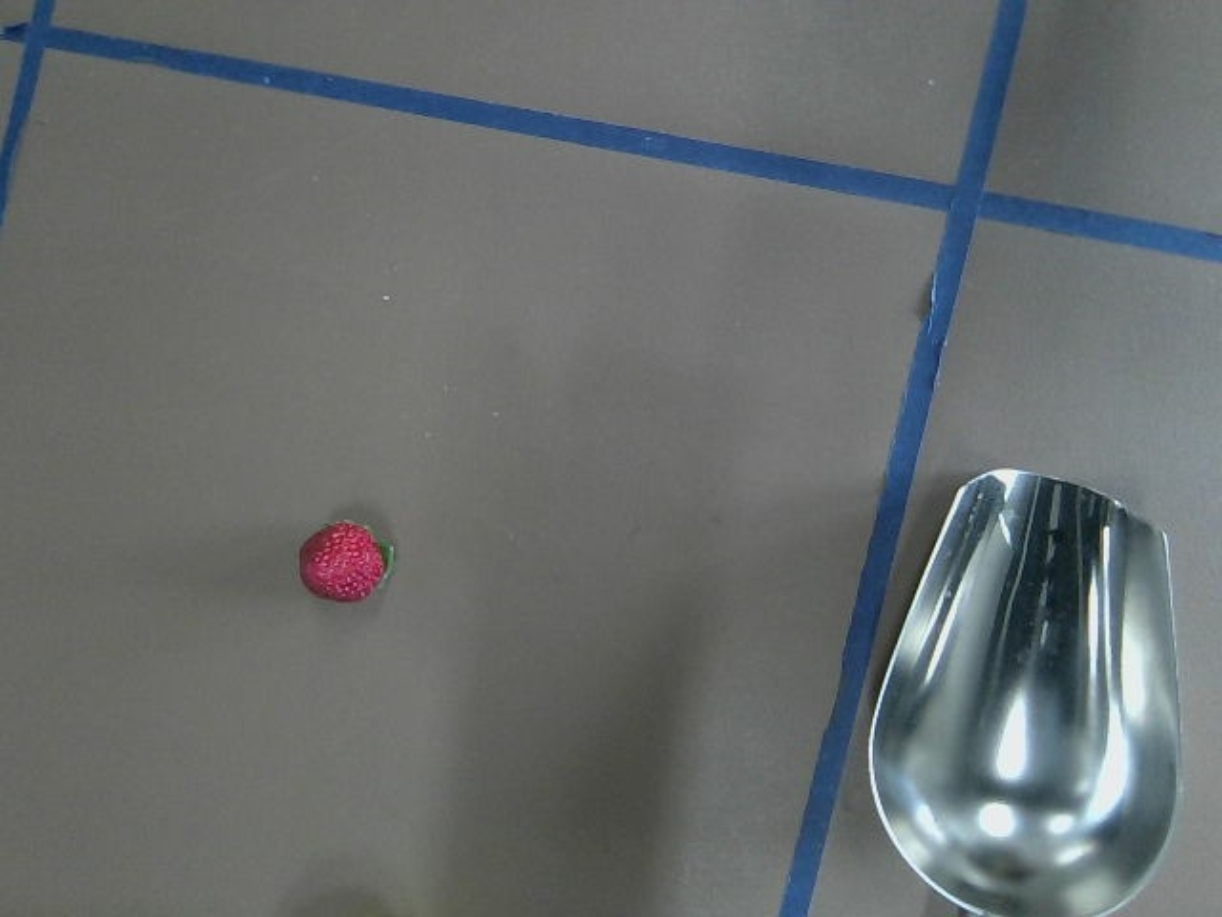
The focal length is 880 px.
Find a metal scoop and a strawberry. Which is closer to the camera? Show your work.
Metal scoop: pixel (1024, 734), depth ~ 30.7 cm
Strawberry: pixel (346, 564), depth ~ 33.8 cm
Depths: 30.7 < 33.8
Answer: metal scoop
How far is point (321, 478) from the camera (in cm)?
36.6
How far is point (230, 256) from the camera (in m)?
0.373
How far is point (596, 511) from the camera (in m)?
0.349
